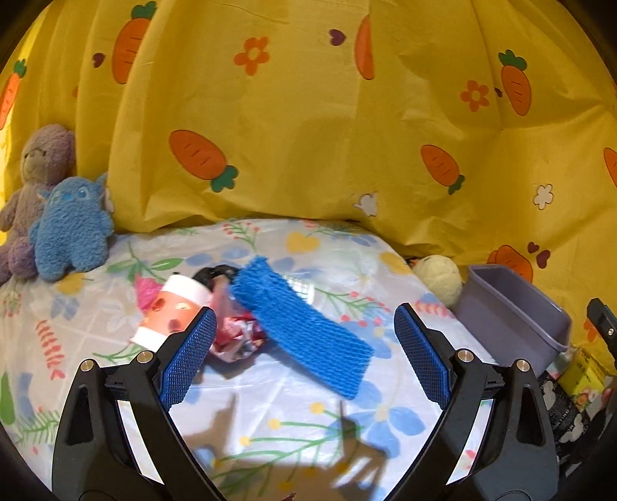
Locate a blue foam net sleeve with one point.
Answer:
(305,332)

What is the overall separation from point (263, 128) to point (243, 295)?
0.309m

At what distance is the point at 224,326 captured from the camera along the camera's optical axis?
0.612 ft

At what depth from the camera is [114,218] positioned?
34.3 centimetres

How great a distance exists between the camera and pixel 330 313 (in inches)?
12.11

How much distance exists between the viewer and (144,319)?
16.9 centimetres

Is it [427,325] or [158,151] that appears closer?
[427,325]

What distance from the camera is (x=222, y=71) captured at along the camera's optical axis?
33.3 centimetres

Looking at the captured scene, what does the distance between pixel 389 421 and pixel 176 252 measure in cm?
40.3

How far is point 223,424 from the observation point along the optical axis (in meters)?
0.155

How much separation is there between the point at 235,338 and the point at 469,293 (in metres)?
0.339

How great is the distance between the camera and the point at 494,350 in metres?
0.237

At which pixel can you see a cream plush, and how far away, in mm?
(444, 278), 443 mm

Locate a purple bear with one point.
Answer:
(35, 193)

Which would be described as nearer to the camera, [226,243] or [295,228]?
[226,243]

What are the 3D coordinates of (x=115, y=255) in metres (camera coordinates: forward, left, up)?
(0.326, 0.349, -0.018)

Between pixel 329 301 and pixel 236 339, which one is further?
pixel 329 301

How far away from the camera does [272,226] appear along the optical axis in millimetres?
467

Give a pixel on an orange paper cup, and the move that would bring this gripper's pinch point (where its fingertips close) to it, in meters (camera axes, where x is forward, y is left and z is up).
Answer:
(174, 312), offset (0.046, 0.115, -0.024)

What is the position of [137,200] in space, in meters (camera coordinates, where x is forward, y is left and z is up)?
(0.328, 0.292, 0.079)

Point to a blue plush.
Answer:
(73,227)

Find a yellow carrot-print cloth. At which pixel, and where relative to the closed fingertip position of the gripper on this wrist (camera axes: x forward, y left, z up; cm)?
(309,127), offset (22.8, -0.7, 23.2)
